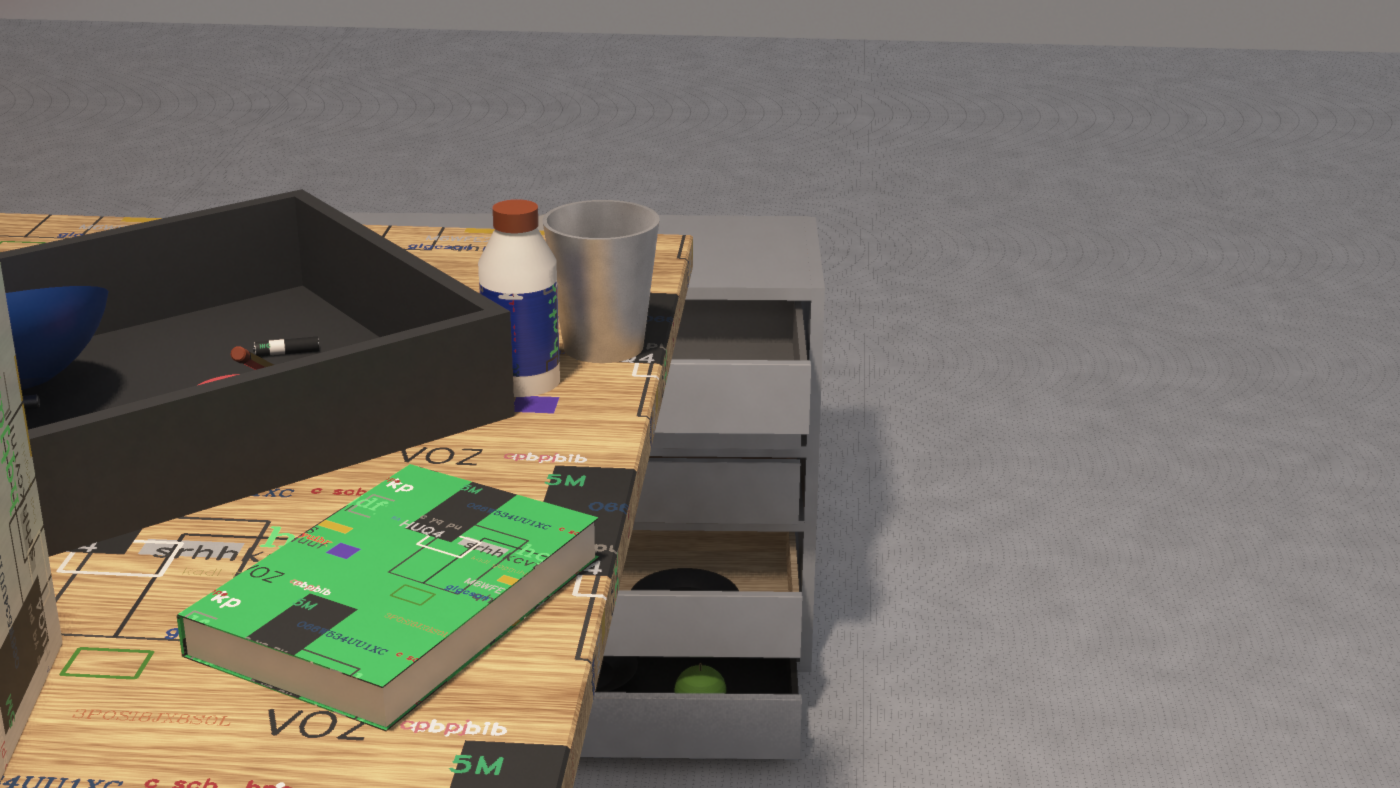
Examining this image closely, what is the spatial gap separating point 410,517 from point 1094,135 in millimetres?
3848

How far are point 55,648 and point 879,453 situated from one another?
2193 mm

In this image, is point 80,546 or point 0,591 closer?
point 0,591

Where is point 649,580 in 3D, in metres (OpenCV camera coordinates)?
(-0.066, 0.242, 2.436)

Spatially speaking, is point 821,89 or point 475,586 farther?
point 821,89

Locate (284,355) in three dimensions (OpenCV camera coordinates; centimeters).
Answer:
(-29.2, -2.7, 132.0)

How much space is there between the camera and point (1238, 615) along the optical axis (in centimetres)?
262.6

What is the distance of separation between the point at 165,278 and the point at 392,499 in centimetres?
38.8

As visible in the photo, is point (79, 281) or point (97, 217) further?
point (97, 217)

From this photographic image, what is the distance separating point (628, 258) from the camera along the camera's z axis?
1.280 meters

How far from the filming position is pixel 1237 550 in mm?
2791

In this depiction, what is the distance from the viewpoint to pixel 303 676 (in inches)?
36.87

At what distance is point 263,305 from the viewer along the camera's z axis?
1.403 metres

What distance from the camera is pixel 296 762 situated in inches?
35.23

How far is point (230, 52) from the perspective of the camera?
5.347 metres

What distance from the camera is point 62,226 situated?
1.566 metres

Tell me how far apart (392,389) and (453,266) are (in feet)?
1.076
